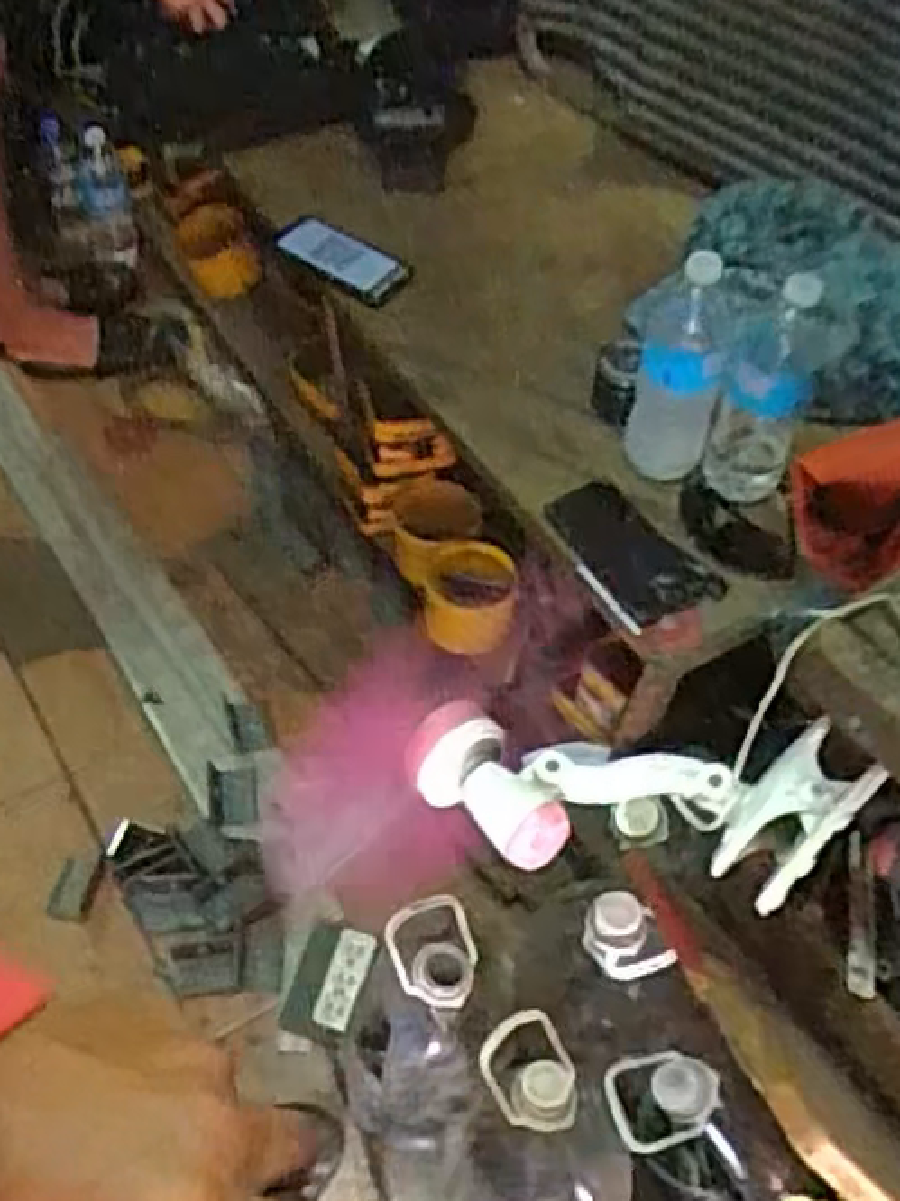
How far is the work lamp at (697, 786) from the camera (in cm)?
84.2
